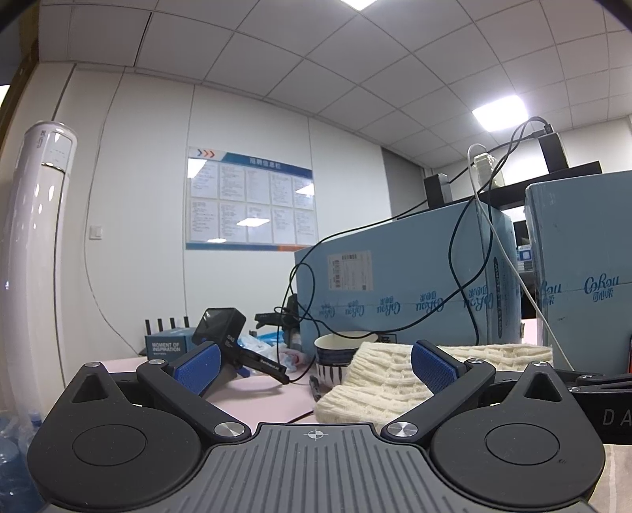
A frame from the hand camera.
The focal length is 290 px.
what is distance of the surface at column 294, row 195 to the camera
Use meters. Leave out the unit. 2.56
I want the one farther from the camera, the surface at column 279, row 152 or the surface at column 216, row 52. surface at column 279, row 152
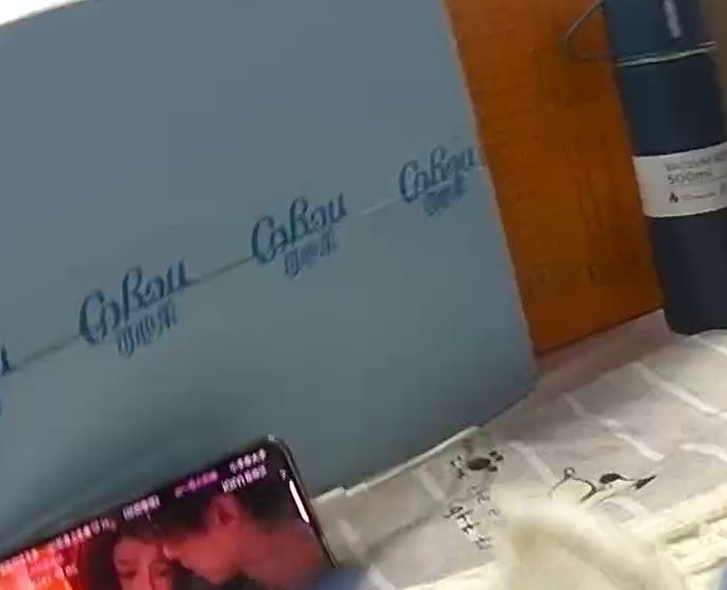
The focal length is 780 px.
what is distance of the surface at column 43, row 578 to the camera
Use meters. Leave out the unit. 0.29
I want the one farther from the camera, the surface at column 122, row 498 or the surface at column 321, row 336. surface at column 321, row 336
